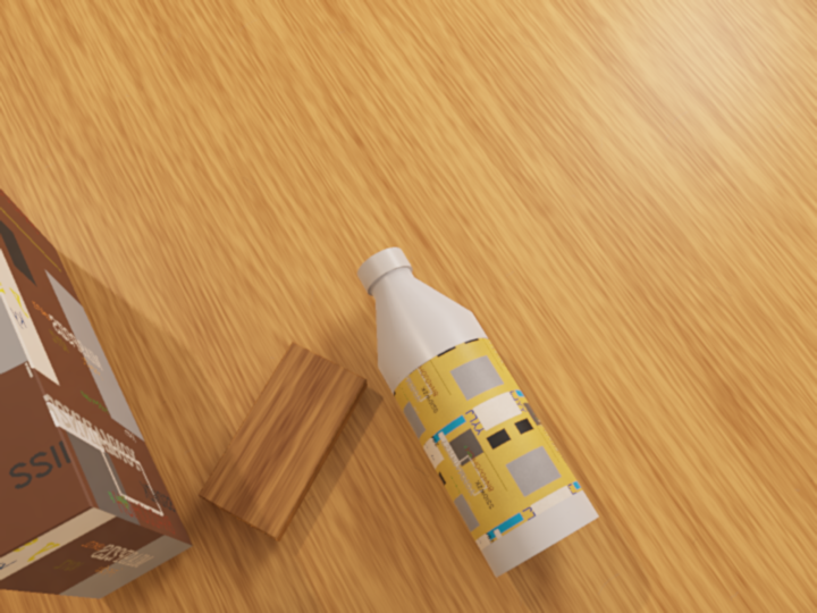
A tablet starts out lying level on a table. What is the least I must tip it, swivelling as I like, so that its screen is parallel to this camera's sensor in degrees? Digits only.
22
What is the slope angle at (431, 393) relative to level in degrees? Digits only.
33
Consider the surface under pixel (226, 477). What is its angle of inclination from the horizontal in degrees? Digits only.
0
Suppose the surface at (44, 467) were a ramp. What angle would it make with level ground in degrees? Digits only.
0
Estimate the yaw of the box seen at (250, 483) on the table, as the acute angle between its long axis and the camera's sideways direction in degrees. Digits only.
62
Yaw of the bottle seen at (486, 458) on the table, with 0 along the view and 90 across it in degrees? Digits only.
30
